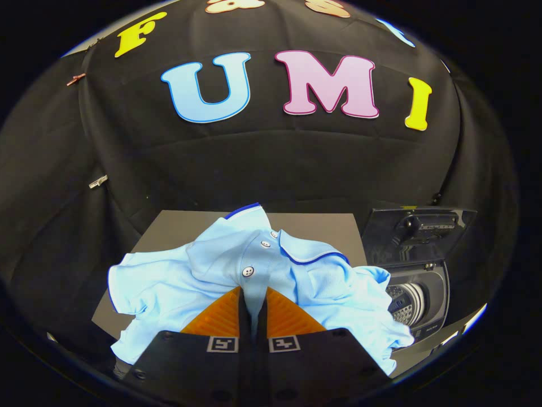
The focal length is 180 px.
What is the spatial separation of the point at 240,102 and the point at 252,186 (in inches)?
16.75

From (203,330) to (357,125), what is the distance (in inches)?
31.19

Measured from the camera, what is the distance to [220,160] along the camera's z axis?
717 mm

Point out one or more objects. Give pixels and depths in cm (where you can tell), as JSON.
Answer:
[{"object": "small dark top-loading washing machine", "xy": [419, 302]}, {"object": "flat grey square board", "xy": [170, 226], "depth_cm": 31.5}]

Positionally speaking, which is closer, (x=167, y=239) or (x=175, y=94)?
(x=167, y=239)

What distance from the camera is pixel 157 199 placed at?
0.85 meters

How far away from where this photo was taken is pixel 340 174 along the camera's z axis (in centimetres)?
77.0

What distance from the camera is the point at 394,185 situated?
78.0cm

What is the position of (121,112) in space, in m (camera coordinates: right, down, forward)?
(-0.637, -0.468, 0.480)

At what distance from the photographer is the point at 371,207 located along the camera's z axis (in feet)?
2.90

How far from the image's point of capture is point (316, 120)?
0.61 metres

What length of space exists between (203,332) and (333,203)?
0.90 meters

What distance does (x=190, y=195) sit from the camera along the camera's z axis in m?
0.84

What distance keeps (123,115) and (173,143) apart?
31.6cm

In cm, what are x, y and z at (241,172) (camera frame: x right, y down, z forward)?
(-12.5, -15.5, 76.4)

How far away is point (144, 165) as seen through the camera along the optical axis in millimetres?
699

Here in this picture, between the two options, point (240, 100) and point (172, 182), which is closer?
point (240, 100)

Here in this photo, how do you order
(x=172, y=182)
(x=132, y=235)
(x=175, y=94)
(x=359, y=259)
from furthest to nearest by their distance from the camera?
(x=132, y=235) > (x=172, y=182) > (x=175, y=94) > (x=359, y=259)
